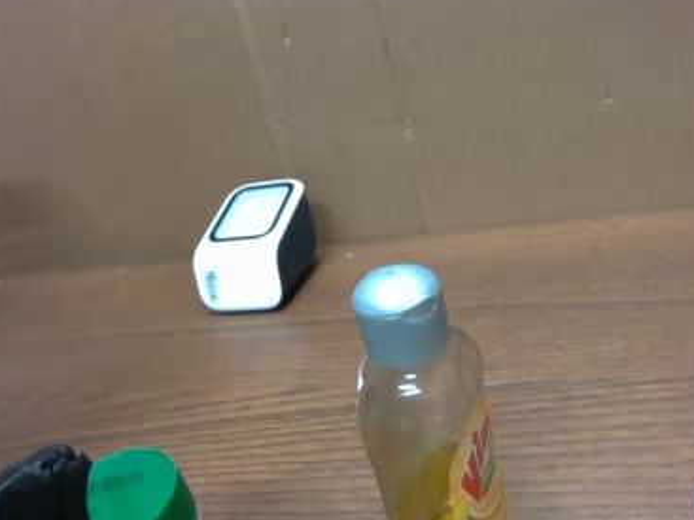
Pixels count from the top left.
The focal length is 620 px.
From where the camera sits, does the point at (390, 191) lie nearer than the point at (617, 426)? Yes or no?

no

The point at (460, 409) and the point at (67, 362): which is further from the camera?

the point at (67, 362)

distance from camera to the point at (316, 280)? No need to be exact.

approximately 623 millimetres

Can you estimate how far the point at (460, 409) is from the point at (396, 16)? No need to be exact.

approximately 453 millimetres

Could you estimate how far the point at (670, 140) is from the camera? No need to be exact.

approximately 535 millimetres

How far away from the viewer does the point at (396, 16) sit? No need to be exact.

approximately 568 millimetres

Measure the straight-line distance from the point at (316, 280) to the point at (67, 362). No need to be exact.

approximately 242 millimetres

